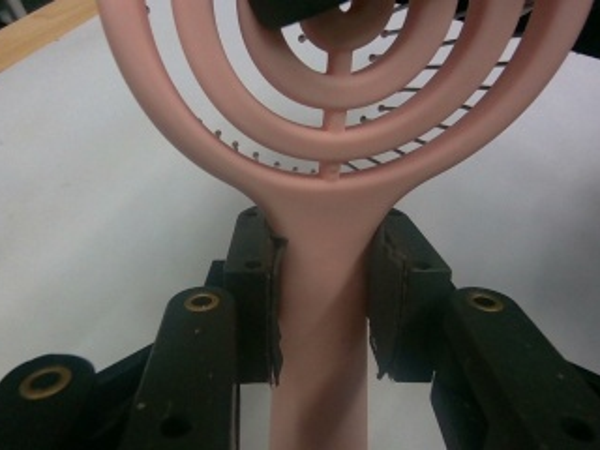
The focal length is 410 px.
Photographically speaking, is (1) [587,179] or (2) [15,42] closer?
(1) [587,179]

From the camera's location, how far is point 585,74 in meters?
0.32

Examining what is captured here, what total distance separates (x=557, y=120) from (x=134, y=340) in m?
0.30

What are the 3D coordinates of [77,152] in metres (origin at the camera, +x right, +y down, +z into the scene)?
(-0.147, -0.048, 0.262)

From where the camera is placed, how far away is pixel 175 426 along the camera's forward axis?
48 millimetres

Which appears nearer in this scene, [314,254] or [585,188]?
[314,254]

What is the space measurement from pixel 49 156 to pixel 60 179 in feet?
0.08

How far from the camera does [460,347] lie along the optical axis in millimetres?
65

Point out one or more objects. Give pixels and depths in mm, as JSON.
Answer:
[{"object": "pink handle", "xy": [325, 310], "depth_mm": 89}]

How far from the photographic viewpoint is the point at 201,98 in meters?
0.29

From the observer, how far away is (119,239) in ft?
0.73

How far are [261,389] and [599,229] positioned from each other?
0.20 metres

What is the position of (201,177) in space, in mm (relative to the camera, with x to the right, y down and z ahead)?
(-61, -30, 251)

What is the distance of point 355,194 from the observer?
0.08m

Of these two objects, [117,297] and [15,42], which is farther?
[15,42]

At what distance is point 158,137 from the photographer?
10.65 inches

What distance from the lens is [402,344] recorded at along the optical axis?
0.08 meters
